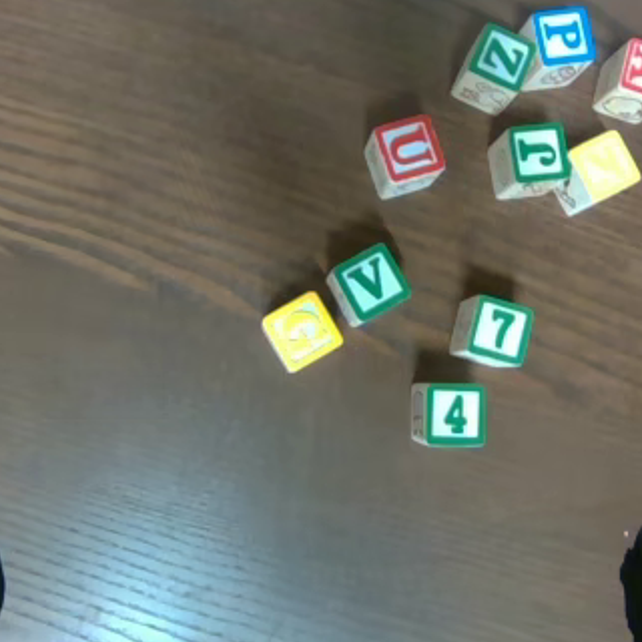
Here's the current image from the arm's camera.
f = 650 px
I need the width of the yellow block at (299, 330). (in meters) Around 0.031 m
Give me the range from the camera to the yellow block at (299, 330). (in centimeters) Around 31.6 cm
